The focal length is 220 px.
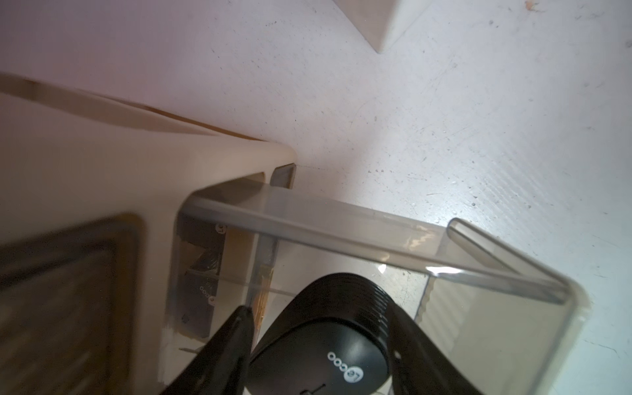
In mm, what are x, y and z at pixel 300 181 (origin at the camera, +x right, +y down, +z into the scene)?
(-16, -12, 210)

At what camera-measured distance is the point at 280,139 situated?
0.673ft

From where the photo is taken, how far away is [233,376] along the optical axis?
8.1cm

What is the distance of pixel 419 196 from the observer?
201mm

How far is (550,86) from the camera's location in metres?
0.175

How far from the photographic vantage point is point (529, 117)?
0.180 meters

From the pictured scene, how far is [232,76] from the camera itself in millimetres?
201

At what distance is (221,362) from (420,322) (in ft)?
0.650

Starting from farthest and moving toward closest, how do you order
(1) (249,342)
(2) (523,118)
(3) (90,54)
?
(3) (90,54), (2) (523,118), (1) (249,342)

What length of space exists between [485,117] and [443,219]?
8.7 cm

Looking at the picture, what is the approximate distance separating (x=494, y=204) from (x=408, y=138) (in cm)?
9.4

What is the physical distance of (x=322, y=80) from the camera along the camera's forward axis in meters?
0.193

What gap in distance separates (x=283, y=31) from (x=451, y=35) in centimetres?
13.8

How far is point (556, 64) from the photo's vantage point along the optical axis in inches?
6.79

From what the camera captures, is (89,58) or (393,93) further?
(89,58)

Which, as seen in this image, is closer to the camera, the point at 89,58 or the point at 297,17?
the point at 297,17

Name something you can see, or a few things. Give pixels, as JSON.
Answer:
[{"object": "open clear plastic drawer", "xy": [342, 226]}, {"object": "small black oval wireless mouse", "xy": [318, 342]}]

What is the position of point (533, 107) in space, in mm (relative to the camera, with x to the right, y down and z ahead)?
(176, -66, 179)
